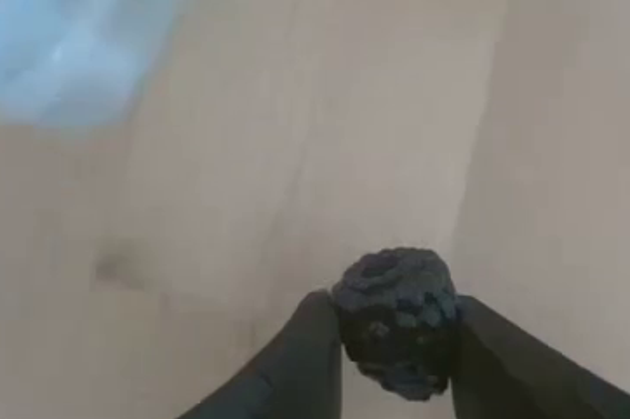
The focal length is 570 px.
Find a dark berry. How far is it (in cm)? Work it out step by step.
Location: (395, 322)
Edge pixels: (383, 249), (419, 400)
Apparent size = √((419 − 383)² + (400 − 249)²) = 155 px
Actual size ≈ 2.8 cm
Depth = focal length × actual size / apparent size = 570 × 2.8 / 155 = 10.3 cm
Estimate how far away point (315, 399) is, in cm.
7.5
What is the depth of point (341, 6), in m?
0.159
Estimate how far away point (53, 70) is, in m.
0.151
